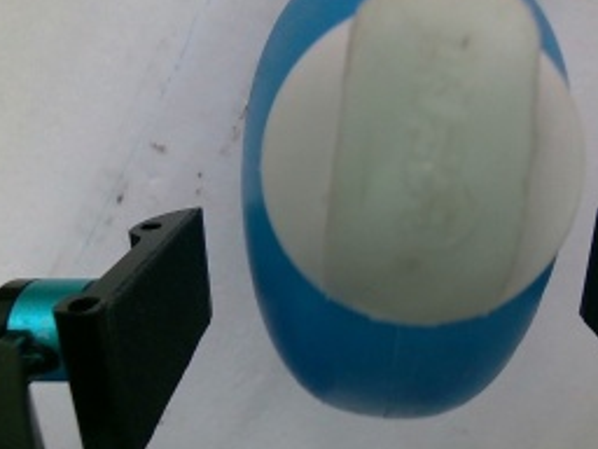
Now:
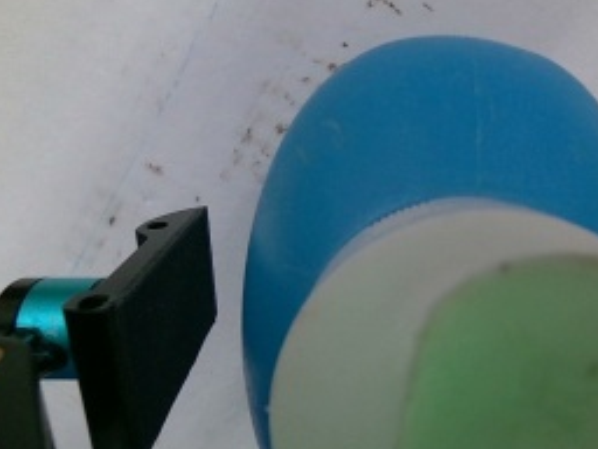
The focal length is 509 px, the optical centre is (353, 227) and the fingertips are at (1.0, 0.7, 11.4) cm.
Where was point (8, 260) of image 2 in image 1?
[23, 241]
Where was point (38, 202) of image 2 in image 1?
[50, 185]
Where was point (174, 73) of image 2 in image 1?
[174, 58]
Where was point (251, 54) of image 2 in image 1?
[245, 37]
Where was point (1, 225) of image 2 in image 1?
[15, 208]
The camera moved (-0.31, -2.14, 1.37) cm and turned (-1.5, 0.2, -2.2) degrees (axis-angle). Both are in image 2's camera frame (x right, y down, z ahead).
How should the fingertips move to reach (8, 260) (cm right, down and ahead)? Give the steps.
Same point in image 1: (23, 241)
Lens distortion: small
Without the rotation = (23, 241) rotated by (1.5, -0.2, 2.2) degrees = (20, 215)
Shift in y = 215 - 260 = -45 px
Pixels from centre = 215 - 227 = -12 px
Depth = (focal length * move down - pixels from centre * move ahead) / shift = (509 * (-2.14) - (-12) * 1.37) / (-45) = (-1089.26 - (-16.44)) / (-45) = -1072.82 / (-45) = 23.8 cm
Right of the camera: about -16.3 cm
Down from the camera: about 1.6 cm
Offset = (right, down, depth) - fingertips = (-16.3, 1.6, 23.8) - (1.0, 0.7, 11.4) = (-17.3, 0.9, 12.4) cm
Would the fingertips close on that exact spot? no
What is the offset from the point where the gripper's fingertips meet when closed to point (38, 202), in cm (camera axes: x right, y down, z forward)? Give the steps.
Same point in image 1: (50, 185)
Lens distortion: small
Without the rotation = (50, 185) rotated by (1.5, -0.2, 2.2) degrees = (49, 160)
Shift in y = 160 - 202 = -42 px
Pixels from centre = 160 - 227 = -67 px
Depth = (focal length * move down - pixels from centre * move ahead) / shift = (509 * (-2.14) - (-67) * 1.37) / (-42) = (-1089.26 - (-91.79)) / (-42) = -997.47 / (-42) = 23.7 cm
Right of the camera: about -14.8 cm
Down from the camera: about -1.2 cm
Offset = (right, down, depth) - fingertips = (-14.8, -1.2, 23.7) - (1.0, 0.7, 11.4) = (-15.8, -1.9, 12.3) cm
Would the fingertips close on that exact spot? no
